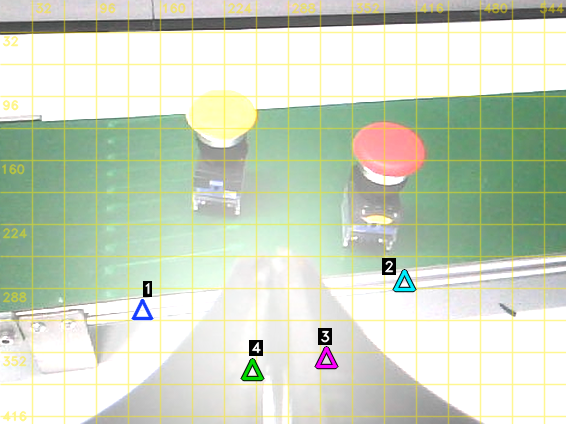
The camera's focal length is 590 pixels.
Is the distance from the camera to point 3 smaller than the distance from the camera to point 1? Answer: yes
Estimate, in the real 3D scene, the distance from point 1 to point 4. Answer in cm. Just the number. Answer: 26.7
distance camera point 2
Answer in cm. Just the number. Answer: 35.8
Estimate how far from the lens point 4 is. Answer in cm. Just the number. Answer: 8.0
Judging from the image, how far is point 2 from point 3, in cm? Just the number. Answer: 28.6
